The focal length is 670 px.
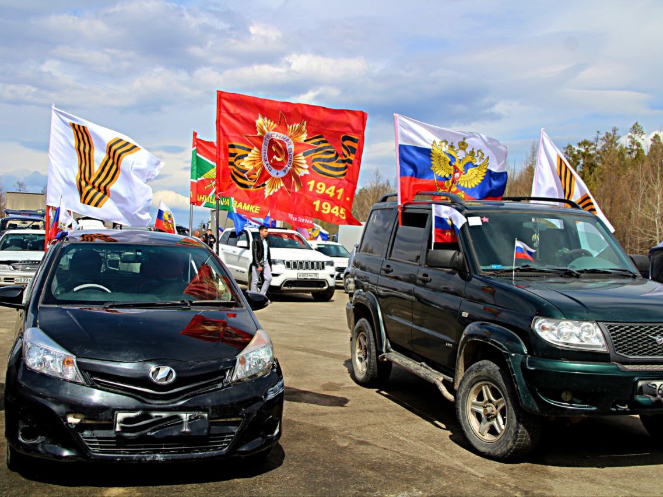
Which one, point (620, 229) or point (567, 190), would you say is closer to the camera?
point (567, 190)

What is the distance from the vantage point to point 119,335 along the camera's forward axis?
4.46 meters

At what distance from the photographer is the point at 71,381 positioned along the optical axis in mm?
4095

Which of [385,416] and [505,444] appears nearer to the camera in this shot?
[505,444]

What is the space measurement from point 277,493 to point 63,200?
6.89 m

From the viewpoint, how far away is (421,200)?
24.5ft

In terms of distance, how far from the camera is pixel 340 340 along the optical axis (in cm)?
1105

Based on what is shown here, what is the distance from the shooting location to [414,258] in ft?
22.6

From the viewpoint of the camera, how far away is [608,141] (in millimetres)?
61579

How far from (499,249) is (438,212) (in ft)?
2.77

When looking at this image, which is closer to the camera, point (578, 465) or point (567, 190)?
point (578, 465)

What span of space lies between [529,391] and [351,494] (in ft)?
4.68

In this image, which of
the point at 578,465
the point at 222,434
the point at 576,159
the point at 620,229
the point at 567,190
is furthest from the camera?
the point at 576,159

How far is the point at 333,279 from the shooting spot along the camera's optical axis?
1853cm

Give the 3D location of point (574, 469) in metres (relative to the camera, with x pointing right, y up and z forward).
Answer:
(1.80, -1.64, 4.91)

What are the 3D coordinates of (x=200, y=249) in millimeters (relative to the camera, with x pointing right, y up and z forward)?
(-1233, -5, 6278)

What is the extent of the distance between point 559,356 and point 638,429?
2231 mm

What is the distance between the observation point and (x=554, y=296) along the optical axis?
16.1 feet

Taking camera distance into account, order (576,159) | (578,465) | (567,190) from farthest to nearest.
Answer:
(576,159), (567,190), (578,465)

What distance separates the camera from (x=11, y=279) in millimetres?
15923

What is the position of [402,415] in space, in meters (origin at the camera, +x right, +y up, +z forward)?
(0.68, -1.61, 6.41)

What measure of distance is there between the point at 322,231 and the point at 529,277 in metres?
27.1

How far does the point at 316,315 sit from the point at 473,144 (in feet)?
23.7
